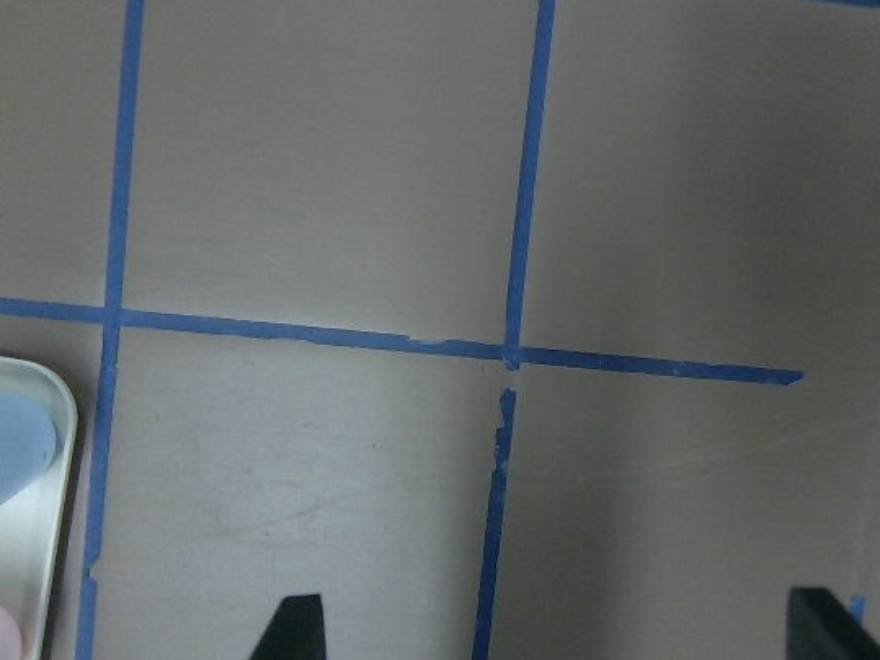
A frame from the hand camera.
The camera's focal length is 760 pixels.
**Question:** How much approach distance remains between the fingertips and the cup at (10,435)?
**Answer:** Approx. 22.9 cm.

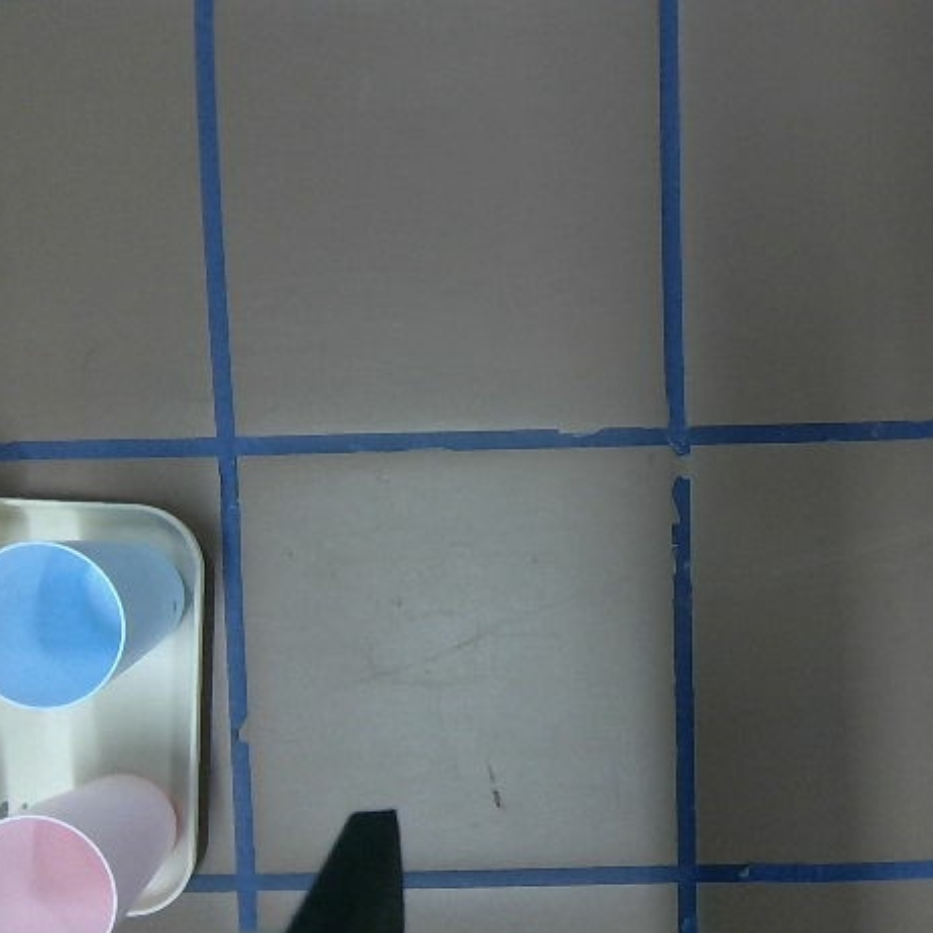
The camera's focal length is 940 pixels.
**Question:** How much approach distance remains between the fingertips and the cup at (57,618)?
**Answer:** Approx. 30.8 cm.

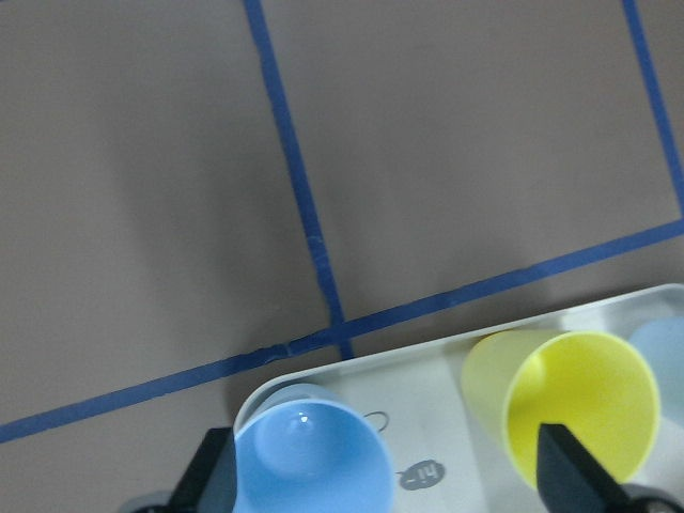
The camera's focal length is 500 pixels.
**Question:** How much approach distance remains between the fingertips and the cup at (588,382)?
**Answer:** Approx. 9.7 cm.

